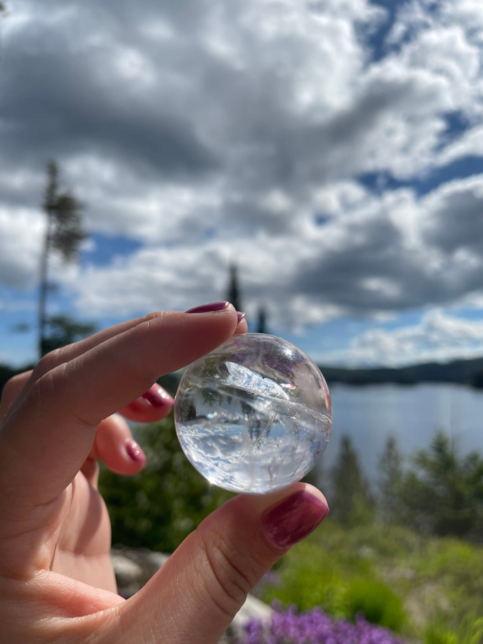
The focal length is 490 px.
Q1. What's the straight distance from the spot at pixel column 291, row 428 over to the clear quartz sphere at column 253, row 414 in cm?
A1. 1.0 cm

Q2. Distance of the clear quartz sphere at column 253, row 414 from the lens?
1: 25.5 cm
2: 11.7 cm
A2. 2

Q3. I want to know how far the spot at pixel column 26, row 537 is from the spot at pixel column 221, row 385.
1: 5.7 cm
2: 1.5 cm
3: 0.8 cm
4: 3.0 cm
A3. 1

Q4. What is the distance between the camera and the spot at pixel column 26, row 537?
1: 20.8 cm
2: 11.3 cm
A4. 2

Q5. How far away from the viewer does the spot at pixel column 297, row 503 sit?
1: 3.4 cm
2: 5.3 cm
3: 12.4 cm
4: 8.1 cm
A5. 3

